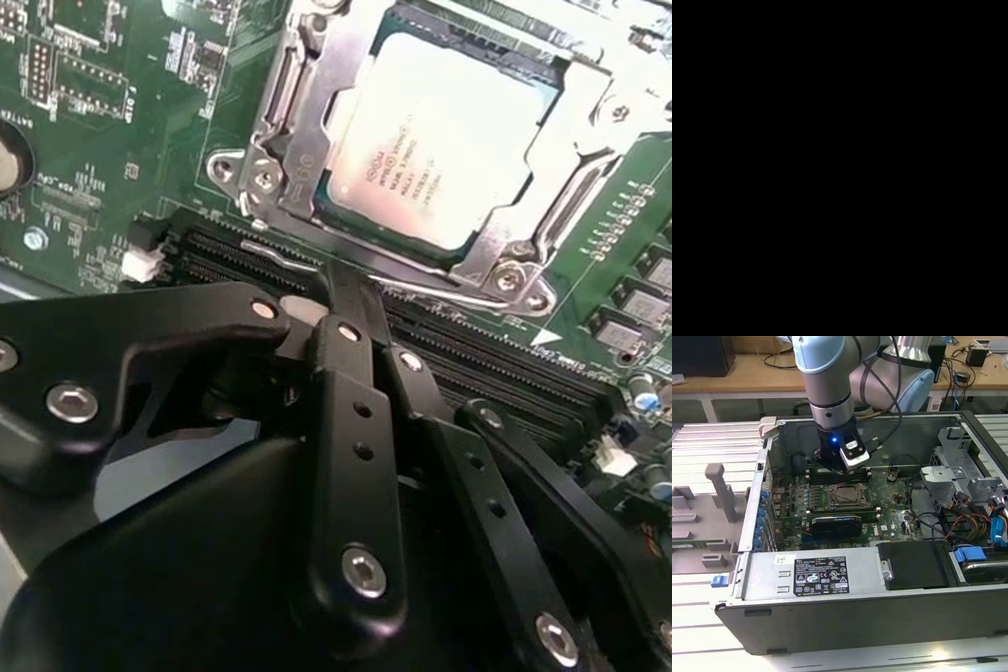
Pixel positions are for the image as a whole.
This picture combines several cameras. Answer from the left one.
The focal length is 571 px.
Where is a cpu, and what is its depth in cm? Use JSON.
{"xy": [434, 133], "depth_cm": 13.3}
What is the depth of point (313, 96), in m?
0.14
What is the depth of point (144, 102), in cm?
15.1
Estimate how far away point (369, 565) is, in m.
0.07
